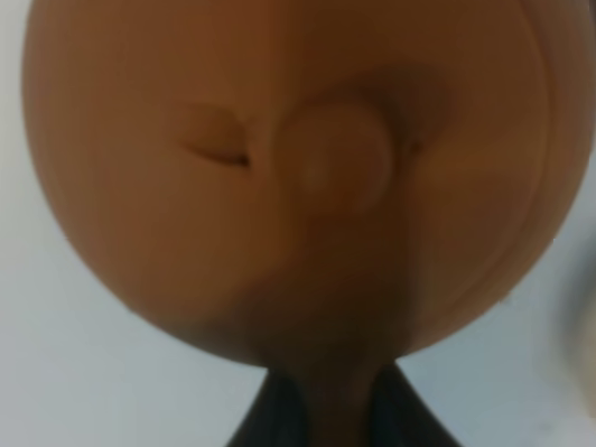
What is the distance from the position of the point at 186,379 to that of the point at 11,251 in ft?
0.246

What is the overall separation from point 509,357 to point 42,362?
178 millimetres

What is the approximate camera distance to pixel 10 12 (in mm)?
203

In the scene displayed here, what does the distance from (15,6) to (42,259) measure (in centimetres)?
7.9

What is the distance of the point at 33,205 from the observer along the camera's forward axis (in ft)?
0.717

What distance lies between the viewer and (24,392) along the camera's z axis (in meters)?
0.234

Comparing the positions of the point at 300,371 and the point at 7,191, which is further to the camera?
the point at 7,191

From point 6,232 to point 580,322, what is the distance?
0.724 ft

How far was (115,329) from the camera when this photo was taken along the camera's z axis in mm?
236

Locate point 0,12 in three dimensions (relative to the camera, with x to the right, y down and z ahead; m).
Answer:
(-0.088, -0.062, 0.202)

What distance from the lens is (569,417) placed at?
0.948ft

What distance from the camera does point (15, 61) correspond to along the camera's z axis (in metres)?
0.206

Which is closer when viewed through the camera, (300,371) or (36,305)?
(300,371)

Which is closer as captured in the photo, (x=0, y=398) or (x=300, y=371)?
(x=300, y=371)

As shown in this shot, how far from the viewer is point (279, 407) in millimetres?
100

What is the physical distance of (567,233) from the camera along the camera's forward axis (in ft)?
0.871

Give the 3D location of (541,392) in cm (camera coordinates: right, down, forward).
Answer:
(10.1, 7.0, 28.3)

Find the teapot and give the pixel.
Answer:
[303,142]
